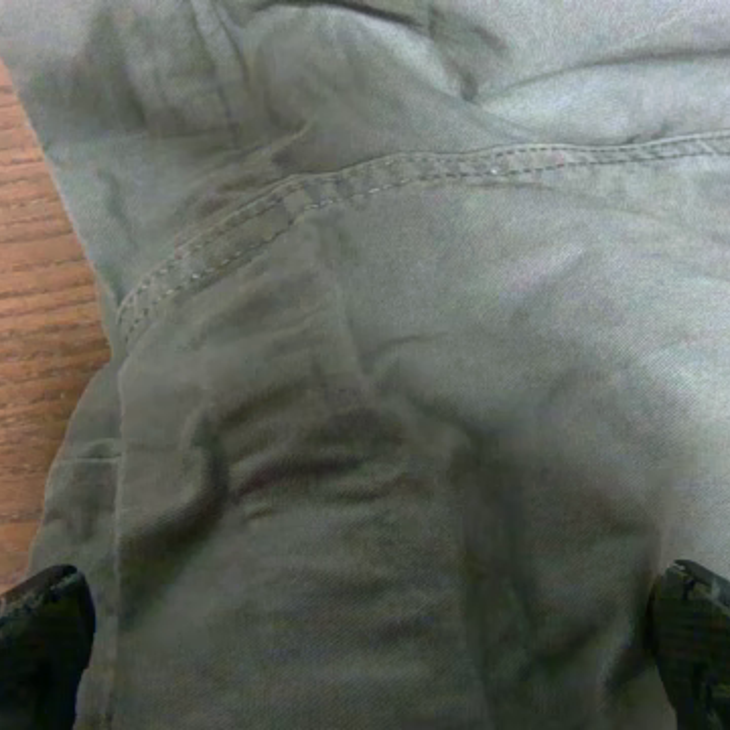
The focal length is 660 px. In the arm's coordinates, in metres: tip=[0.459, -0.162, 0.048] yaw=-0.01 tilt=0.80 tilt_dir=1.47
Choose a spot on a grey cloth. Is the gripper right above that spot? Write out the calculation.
Grey cloth: at (556, 262)
Where the gripper would land: (362, 598)
Gap right in the image ≈ 0.036 m
Gap up in the image ≈ 0.060 m
Image right, in the arm's axes = (cos(yaw), sin(yaw)) = (cos(-0.01), sin(-0.01)) = (1.000, -0.010)
Image up, in the arm's axes = (-sin(yaw), cos(yaw)) = (0.010, 1.000)
Move = gap right × image right + gap up × image up = 0.036 × (1.000, -0.010) + 0.060 × (0.010, 1.000) = (0.037, 0.060) m
Goal = tip + move = (0.459, -0.162) + (0.037, 0.060) = (0.496, -0.102) m
Length of the move = √(0.037² + 0.060²) = 0.070 m
Lined up (within 0.02 m)? 0.070 ≥ 0.02, so no
